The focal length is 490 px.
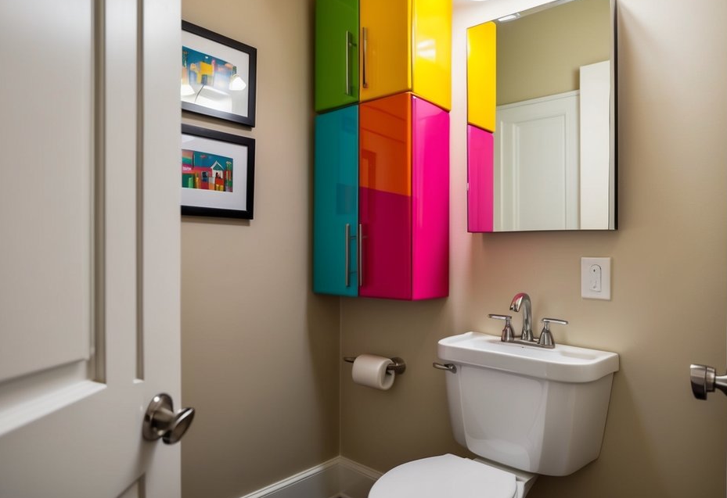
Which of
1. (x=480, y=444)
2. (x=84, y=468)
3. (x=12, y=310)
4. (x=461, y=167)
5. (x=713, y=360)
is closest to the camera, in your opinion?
(x=12, y=310)

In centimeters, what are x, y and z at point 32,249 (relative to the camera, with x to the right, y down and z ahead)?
(-32, 0, 49)

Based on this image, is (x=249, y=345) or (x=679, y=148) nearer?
(x=679, y=148)

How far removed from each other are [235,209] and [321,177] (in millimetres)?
412

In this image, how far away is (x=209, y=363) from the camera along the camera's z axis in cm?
182

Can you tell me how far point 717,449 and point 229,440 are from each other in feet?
5.22

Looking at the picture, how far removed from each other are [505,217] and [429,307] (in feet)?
1.64

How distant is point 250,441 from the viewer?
1951 mm

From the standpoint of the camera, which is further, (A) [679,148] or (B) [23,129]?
(A) [679,148]

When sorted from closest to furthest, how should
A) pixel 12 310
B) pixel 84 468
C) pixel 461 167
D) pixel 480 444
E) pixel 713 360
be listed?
pixel 12 310 → pixel 84 468 → pixel 713 360 → pixel 480 444 → pixel 461 167

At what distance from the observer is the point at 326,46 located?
202cm

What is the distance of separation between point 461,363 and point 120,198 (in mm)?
1264

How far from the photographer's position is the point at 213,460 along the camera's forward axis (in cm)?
183

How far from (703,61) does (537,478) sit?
1.41 meters

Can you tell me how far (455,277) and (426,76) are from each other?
78 centimetres

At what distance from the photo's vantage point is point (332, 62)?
1997 mm

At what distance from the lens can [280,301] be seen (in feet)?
6.73

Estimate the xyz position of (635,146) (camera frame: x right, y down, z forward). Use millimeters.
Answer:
(850, -320, 1490)

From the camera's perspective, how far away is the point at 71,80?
533mm

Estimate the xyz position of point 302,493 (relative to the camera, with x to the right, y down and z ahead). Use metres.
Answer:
(-0.25, 1.03, 2.10)

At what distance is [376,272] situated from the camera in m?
1.87

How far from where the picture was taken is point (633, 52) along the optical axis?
149cm
